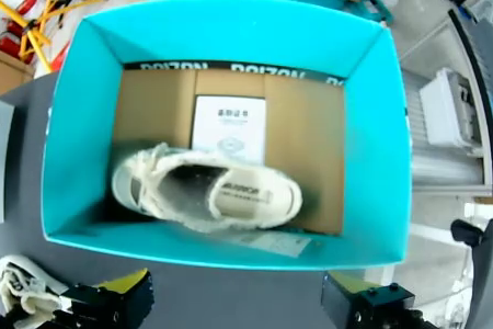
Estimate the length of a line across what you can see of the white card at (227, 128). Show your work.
True size ≈ 11.1 cm
Edge pixels: (193, 126), (265, 131)
Size in the image = √((265 - 193)² + (131 - 126)²) = 72 px
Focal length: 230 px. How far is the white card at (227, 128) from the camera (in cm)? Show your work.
Depth = focal length · true size / size in the image = 230 · 11.1 / 72 = 35.5 cm
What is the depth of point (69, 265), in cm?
34.7
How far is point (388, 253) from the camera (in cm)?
22.0
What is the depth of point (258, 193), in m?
0.31
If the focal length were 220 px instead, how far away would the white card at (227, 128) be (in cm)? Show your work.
Depth = focal length · true size / size in the image = 220 · 11.1 / 72 = 33.9 cm
